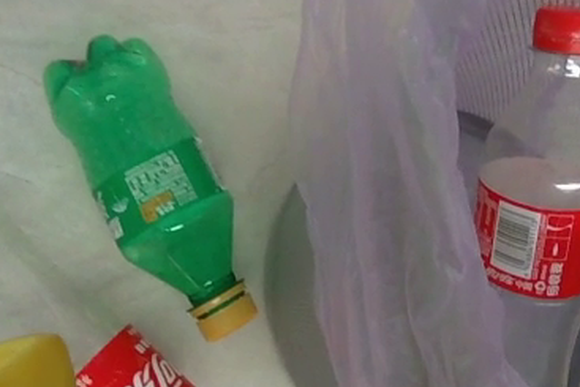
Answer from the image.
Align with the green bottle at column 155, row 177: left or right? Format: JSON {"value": "left"}
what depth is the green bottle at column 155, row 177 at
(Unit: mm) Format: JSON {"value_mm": 298}
